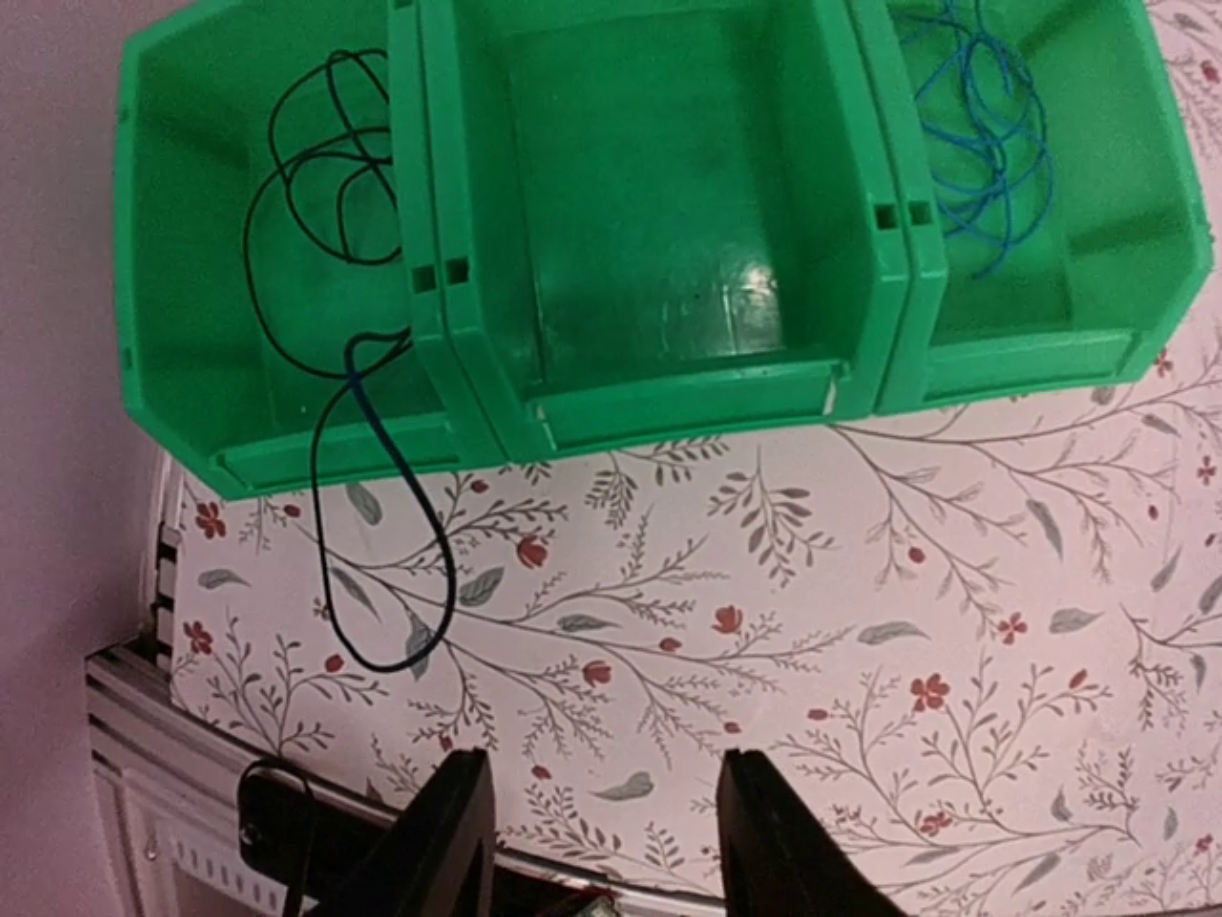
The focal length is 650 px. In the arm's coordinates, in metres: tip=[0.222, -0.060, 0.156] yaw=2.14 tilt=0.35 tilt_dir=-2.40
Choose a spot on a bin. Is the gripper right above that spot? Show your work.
Bin: at (650, 392)
Going straight down, the gripper lands at: (634, 546)
Error right in the image ≈ 0.007 m
Error up in the image ≈ 0.059 m
Image right, in the arm's axes = (cos(yaw), sin(yaw)) = (cos(2.14), sin(2.14)) = (-0.539, 0.842)
Image up, in the arm's axes = (-sin(yaw), cos(yaw)) = (-0.842, -0.539)
Move = error right × image right + error up × image up = 0.007 × (-0.539, 0.842) + 0.059 × (-0.842, -0.539) = (-0.053, -0.026) m
Target = tip + move = (0.222, -0.060) + (-0.053, -0.026) = (0.169, -0.086) m
Distance to move = √((-0.053)² + (-0.026)²) = 0.059 m
Lined up (within 0.02 m)? 0.059 ≥ 0.02, so no
